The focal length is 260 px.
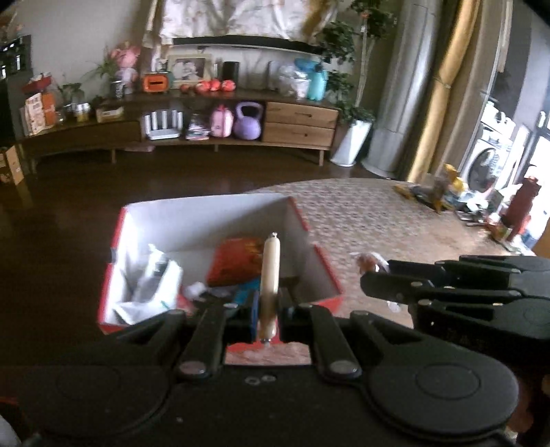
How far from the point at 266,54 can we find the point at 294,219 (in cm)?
175.2

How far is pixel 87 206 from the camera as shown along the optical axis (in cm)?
125.5

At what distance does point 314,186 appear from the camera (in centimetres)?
68.2

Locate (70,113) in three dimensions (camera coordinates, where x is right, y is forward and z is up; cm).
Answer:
(-155.0, 137.1, 94.3)

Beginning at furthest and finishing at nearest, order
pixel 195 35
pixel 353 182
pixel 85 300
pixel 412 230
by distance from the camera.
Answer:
pixel 195 35 → pixel 85 300 → pixel 353 182 → pixel 412 230

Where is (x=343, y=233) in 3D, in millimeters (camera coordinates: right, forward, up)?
(162, 548, 3)

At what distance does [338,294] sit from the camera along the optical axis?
0.968 feet

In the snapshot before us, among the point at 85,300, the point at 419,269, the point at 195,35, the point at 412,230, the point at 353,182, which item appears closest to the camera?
the point at 419,269

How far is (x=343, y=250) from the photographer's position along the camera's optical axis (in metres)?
0.505

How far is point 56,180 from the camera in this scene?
1.392 metres

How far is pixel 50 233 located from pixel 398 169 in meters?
2.472

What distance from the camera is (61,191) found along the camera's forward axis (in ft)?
4.323

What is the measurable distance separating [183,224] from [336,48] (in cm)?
168.7

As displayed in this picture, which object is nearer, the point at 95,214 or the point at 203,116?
the point at 95,214

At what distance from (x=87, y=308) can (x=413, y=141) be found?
2269mm

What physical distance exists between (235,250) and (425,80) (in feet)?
6.299

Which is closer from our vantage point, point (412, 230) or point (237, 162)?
point (412, 230)

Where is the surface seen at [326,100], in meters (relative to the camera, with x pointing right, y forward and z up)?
(0.424, 1.698, 1.000)

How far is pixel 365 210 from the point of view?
2.066 feet

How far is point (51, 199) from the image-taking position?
4.107 ft

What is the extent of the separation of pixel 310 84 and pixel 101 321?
179.4cm

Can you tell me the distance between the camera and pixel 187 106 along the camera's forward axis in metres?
1.636

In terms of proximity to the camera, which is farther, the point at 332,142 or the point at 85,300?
the point at 332,142
